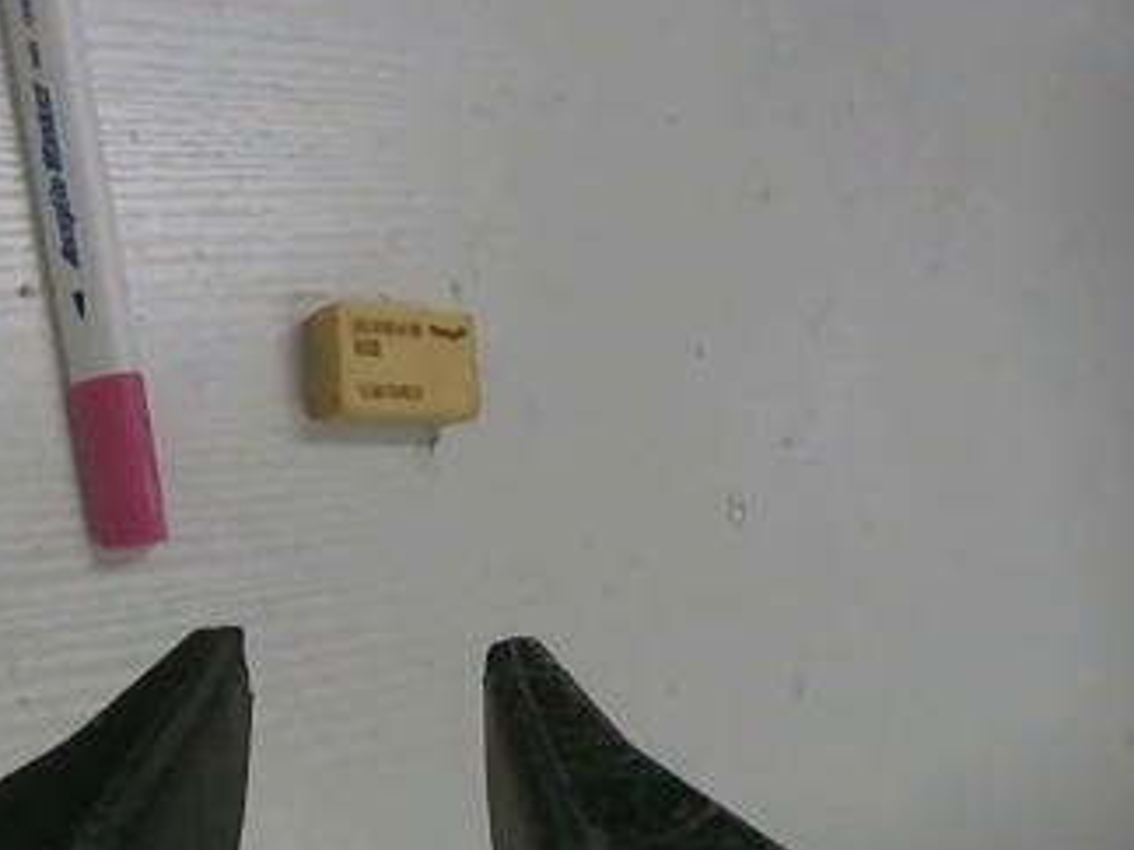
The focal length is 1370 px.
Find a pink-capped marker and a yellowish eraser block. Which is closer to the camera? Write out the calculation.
Pink-capped marker: pixel (106, 397), depth ≈ 23.8 cm
Yellowish eraser block: pixel (386, 362), depth ≈ 26.5 cm
Comparison: 23.8 < 26.5
Answer: pink-capped marker
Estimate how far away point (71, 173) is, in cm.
23.7
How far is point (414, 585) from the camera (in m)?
0.279
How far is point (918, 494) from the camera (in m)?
0.372
